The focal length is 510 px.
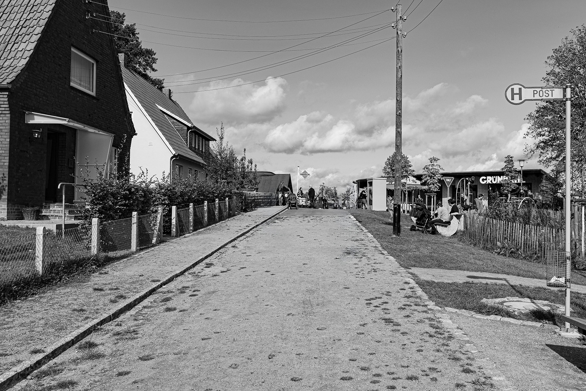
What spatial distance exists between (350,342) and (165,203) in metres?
10.7

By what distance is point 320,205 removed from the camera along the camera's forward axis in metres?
47.2

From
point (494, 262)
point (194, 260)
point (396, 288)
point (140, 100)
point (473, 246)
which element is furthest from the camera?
point (140, 100)

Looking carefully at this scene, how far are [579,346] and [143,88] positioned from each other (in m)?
33.2

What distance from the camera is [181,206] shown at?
663 inches

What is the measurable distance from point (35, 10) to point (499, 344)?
15839mm

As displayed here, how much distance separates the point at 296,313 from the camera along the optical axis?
6.93m

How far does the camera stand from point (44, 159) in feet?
49.6

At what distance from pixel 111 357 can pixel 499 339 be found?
14.1 feet

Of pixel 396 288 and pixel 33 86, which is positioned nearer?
pixel 396 288

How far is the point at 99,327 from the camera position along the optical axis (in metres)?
6.24

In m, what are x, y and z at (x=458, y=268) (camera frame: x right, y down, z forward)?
(3.74, 1.64, 11.47)

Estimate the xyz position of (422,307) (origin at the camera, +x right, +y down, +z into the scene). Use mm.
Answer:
(1882, 1616, 7384)

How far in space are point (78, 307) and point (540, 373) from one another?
561cm

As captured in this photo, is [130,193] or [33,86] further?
[33,86]

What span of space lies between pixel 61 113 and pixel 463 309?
45.6 feet

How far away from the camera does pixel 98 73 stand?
19388mm

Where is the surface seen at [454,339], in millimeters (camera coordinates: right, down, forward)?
(1842, 1647, 5822)

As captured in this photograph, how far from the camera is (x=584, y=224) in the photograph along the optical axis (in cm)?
1456

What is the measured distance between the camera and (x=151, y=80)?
51.7m

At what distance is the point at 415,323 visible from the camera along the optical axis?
650 cm

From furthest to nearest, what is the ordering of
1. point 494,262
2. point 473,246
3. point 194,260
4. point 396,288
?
point 473,246 > point 494,262 > point 194,260 > point 396,288

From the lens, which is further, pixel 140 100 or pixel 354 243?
pixel 140 100
